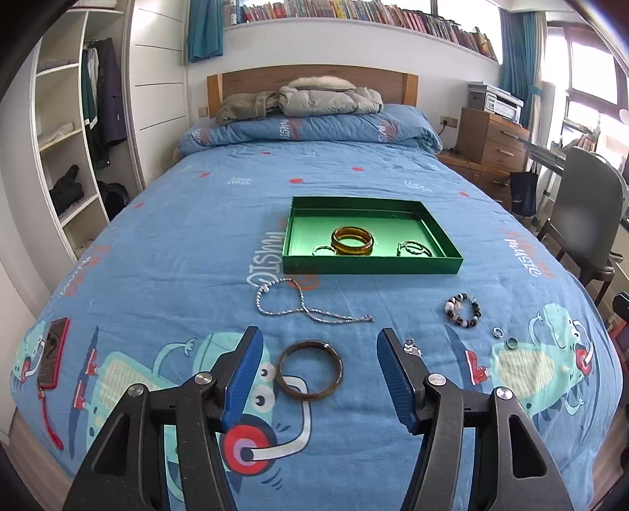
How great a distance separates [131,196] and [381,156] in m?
1.519

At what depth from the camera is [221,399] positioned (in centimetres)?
6.7

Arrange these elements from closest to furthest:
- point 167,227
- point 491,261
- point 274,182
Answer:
1. point 491,261
2. point 167,227
3. point 274,182

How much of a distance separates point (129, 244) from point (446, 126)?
2.210 metres

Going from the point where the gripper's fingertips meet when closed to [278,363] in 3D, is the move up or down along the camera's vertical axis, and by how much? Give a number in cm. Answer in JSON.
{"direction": "down", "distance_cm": 7.6}

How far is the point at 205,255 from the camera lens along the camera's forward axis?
413 mm

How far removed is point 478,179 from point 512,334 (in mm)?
1683

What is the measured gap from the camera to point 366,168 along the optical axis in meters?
0.834

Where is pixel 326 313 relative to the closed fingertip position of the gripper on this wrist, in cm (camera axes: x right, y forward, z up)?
(0.9, 18.9, -2.6)

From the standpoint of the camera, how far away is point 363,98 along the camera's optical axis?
3.776 ft

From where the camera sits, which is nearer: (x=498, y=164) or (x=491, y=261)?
(x=491, y=261)

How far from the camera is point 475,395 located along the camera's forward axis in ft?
0.217

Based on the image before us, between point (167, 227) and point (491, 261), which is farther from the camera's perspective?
point (167, 227)

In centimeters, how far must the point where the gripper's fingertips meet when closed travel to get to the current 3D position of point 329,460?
16.5

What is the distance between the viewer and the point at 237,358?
8.8cm

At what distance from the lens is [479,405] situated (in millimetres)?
61

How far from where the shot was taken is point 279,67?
4.197 ft

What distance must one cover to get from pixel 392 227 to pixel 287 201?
0.257 metres

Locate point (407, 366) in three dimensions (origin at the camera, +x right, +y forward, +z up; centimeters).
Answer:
(3.3, 8.3, -3.8)

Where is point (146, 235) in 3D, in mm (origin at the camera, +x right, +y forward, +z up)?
(-428, 484, 80)

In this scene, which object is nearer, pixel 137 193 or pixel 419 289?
pixel 419 289

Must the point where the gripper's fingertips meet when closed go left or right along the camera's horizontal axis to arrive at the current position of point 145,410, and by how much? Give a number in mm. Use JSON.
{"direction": "left", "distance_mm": 56}

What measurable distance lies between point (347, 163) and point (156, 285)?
2.567 ft

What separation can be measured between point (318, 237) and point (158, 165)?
1.476m

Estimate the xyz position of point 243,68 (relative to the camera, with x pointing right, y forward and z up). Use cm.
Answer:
(-56.4, 127.4, 148.0)

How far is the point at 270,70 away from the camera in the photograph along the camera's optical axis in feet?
4.225

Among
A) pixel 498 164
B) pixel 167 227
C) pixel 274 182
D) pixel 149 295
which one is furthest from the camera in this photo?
pixel 498 164
